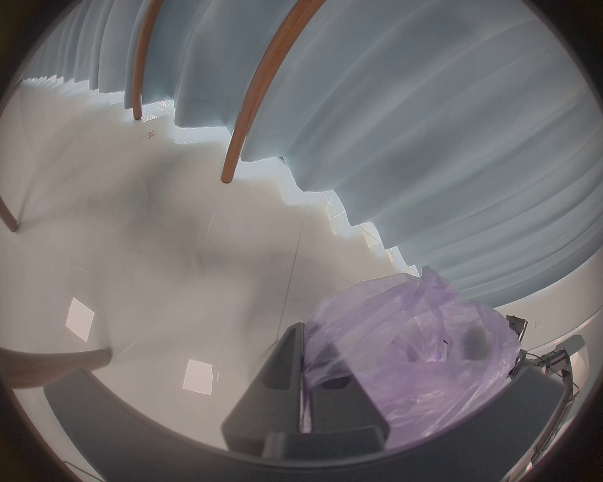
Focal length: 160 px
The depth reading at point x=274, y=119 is 282 millimetres.
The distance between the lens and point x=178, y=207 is 269 millimetres.
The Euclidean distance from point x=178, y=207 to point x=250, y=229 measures 156 millimetres.
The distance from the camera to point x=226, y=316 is 253 millimetres.
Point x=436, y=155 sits 276 millimetres from the camera.
